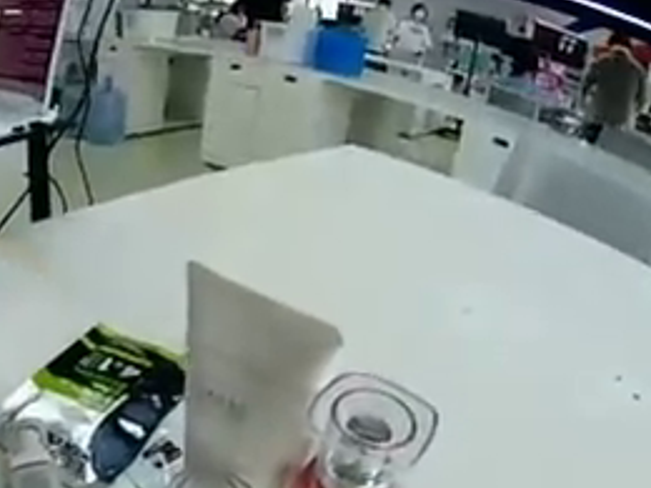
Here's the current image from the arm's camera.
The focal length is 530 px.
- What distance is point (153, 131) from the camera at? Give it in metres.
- Close to 3.649 m.
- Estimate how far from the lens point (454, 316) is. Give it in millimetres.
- Its depth is about 572 mm.
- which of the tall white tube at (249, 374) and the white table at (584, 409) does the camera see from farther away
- The white table is the more distant one.
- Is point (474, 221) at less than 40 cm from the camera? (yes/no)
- no
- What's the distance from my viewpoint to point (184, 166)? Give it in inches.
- Depth: 121.2 in.
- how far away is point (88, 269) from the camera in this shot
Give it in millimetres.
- Depth: 516 mm.
